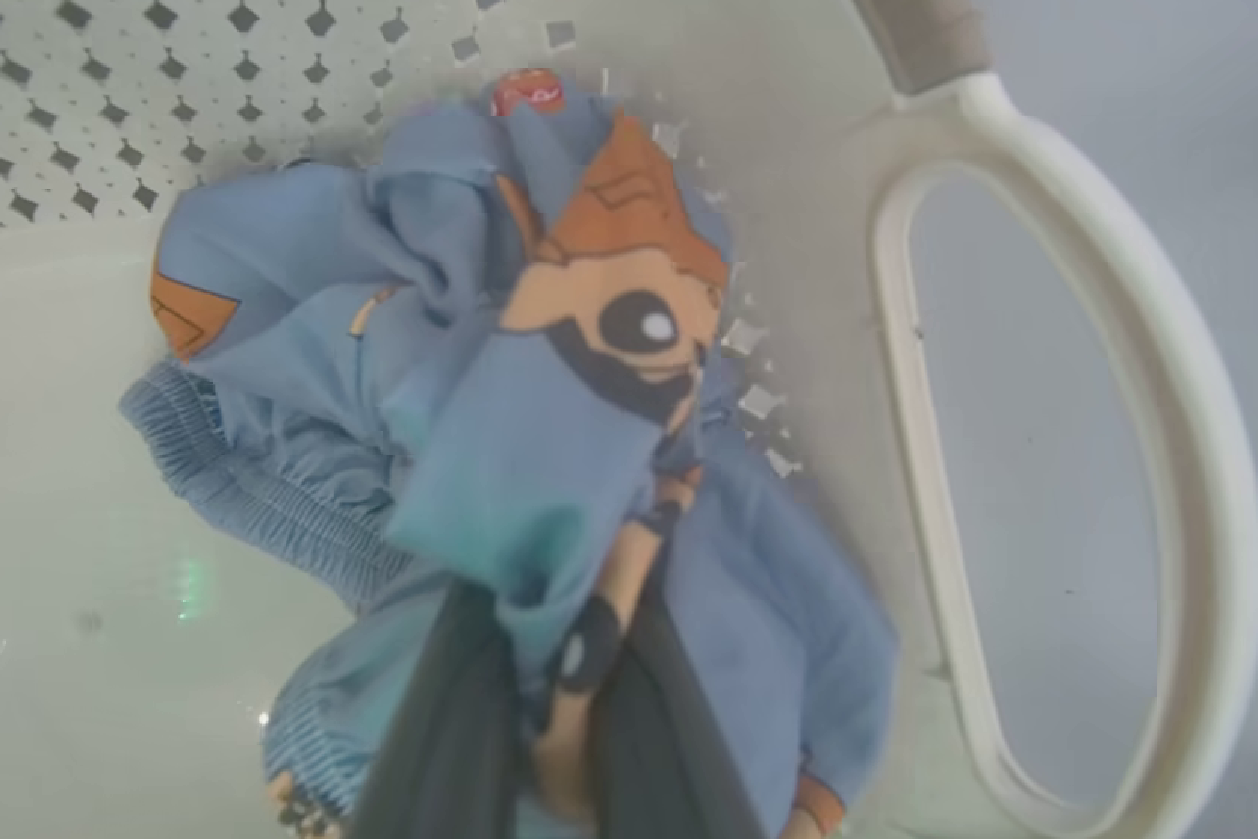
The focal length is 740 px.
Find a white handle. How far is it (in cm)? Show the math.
Position in the image: (962, 130)
Endpoints: (916, 518), (1250, 453)
Span in pixels = √((1250 - 916)² + (518 - 453)²) = 340 px
True span ≈ 4.5 cm
Depth = focal length × true span / span in pixels = 740 × 4.5 / 340 = 9.8 cm
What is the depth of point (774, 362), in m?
0.13
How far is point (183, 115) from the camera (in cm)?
14.8
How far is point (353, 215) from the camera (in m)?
0.13
